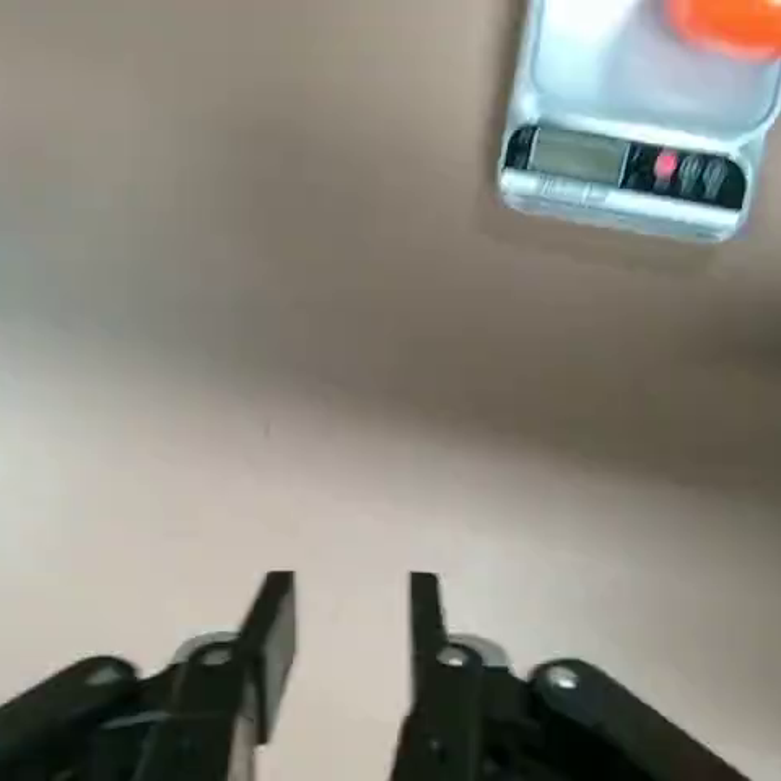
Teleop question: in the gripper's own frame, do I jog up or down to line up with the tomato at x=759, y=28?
up
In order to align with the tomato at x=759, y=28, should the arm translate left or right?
right
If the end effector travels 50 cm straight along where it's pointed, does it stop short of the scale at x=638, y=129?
No
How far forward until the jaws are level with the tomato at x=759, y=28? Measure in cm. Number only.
16.9
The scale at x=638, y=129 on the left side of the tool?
No
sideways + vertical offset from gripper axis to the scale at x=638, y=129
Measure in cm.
right: 14.6 and up: 17.6
